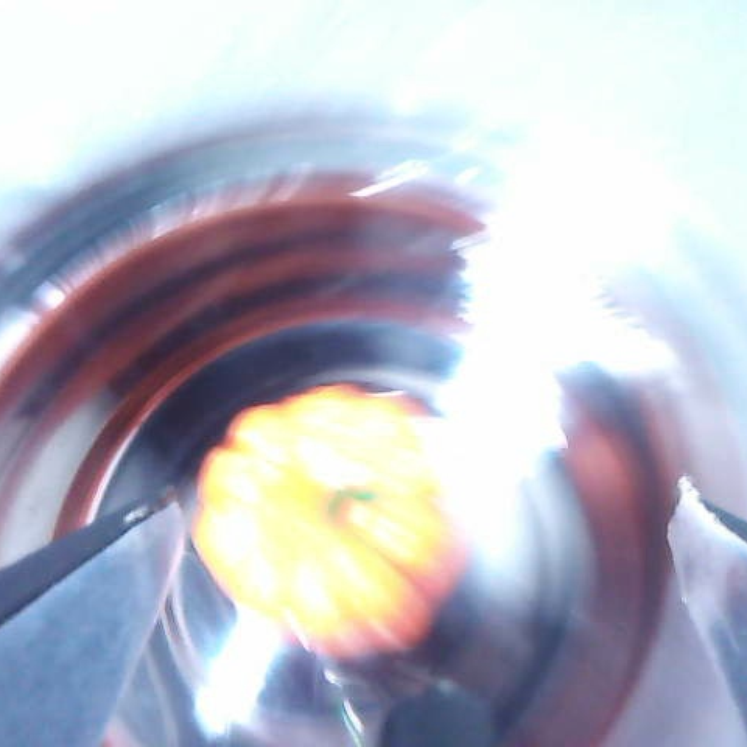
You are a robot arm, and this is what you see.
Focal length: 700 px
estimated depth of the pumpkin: 21.0 cm
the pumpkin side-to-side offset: left: 3.1 cm
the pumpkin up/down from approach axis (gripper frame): down: 4.9 cm
